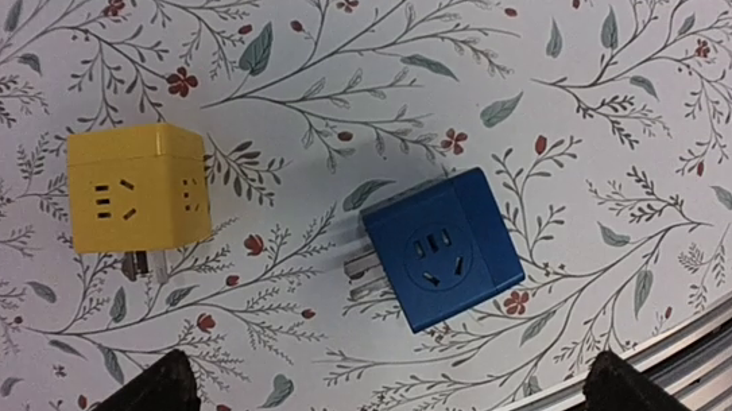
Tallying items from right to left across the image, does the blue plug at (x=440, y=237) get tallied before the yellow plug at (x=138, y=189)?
Yes.
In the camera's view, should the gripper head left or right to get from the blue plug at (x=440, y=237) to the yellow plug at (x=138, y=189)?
Left.
